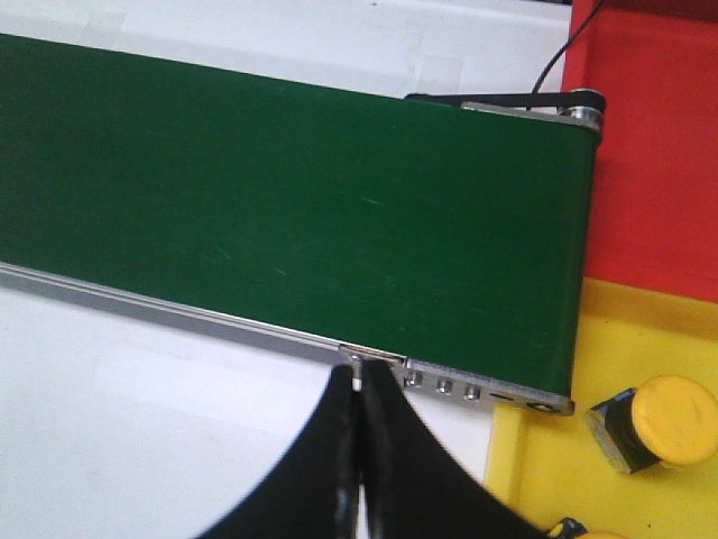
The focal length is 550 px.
Tell me: is the red tray seen at (646, 53) closer to or farther from the camera than the yellow button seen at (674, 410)? Return JSON.
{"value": "farther"}
Imagine someone sliding the yellow button over to the yellow tray seen at (550, 471). Right or left, in the image? Return JSON.
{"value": "left"}
what move in the camera's directions, left/right, up/down and forward/back, gets the yellow tray seen at (550, 471) to where the red tray seen at (646, 53) is? Answer in m. Use signs: + is left and down and forward. Return JSON.
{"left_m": -0.106, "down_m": -0.267, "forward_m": 0.102}
To get to the yellow button, does the red tray seen at (646, 53) need to travel up or down in the frame? Return JSON.
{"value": "down"}
